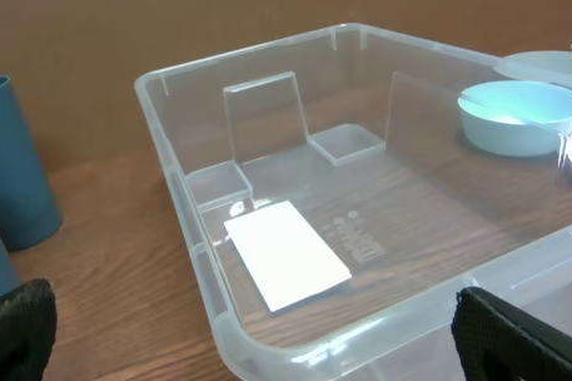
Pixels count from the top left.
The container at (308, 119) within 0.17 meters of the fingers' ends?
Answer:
No
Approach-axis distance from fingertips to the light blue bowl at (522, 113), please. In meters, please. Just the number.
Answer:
0.233
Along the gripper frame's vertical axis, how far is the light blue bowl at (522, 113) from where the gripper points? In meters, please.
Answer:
0.038 down
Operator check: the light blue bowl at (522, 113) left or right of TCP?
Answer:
right
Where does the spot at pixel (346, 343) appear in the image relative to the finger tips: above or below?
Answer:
Below
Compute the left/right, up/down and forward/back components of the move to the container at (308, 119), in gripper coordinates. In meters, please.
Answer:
0.063 right, then 0.112 down, then 0.409 forward
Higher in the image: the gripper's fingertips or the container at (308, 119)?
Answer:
The container at (308, 119)
